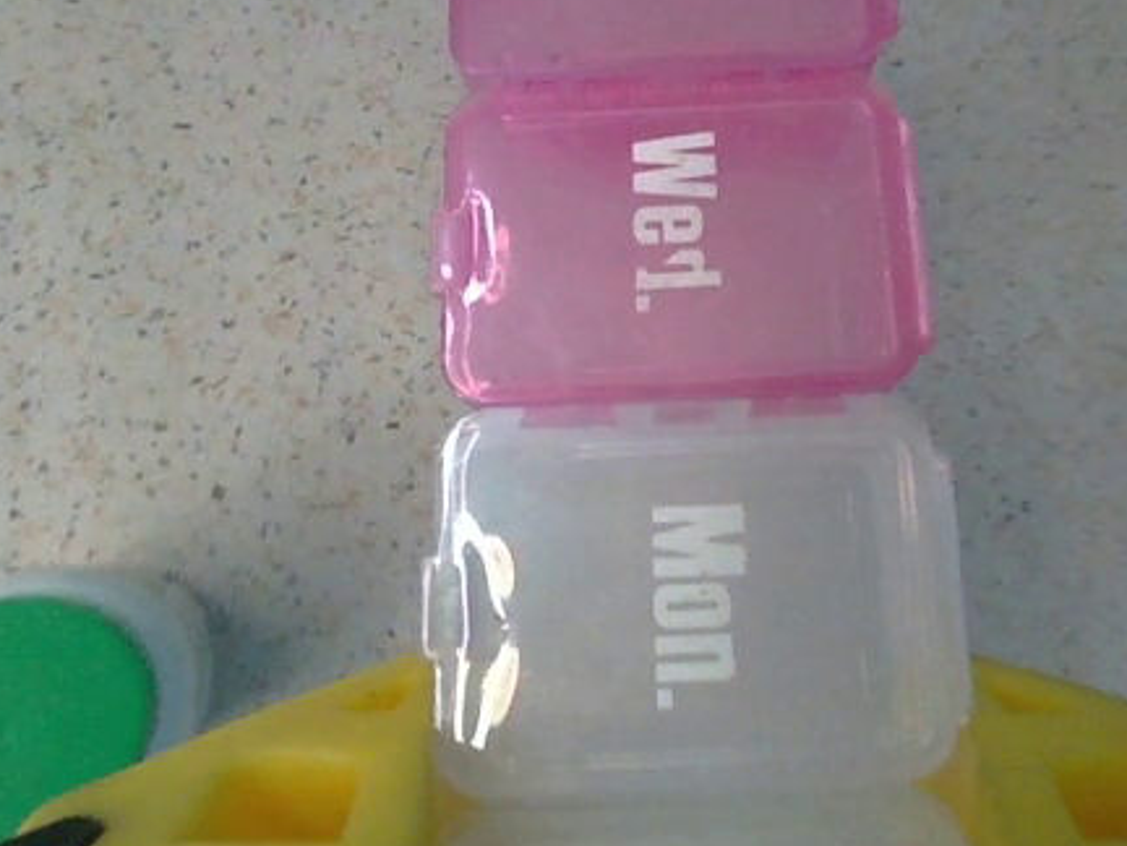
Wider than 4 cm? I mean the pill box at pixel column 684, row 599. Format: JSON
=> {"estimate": false}
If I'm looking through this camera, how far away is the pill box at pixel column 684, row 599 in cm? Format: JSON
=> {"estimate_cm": 8}
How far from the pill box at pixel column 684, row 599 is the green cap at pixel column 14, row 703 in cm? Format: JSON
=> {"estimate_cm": 14}
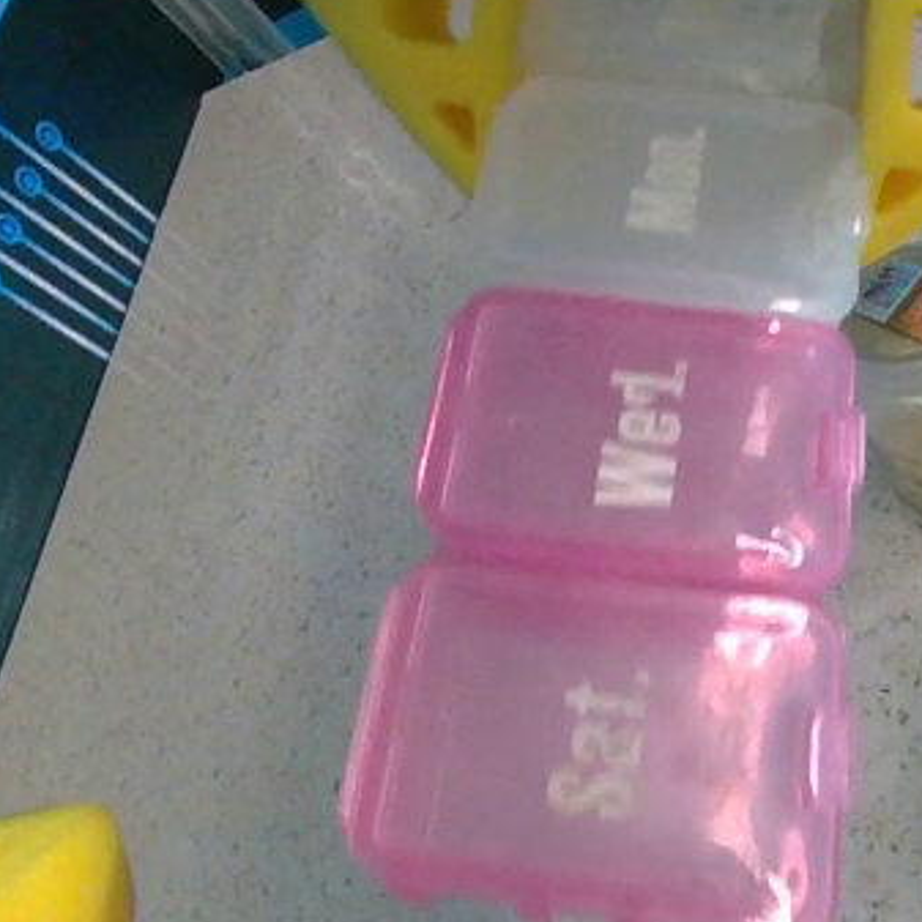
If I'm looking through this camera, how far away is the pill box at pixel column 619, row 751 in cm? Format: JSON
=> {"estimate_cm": 8}
